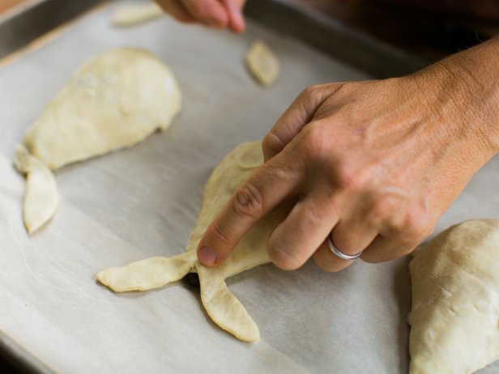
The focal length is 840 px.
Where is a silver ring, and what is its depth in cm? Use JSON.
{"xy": [339, 252], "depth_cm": 48.5}
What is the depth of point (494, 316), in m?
0.49
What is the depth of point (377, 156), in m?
0.47
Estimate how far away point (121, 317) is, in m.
0.51
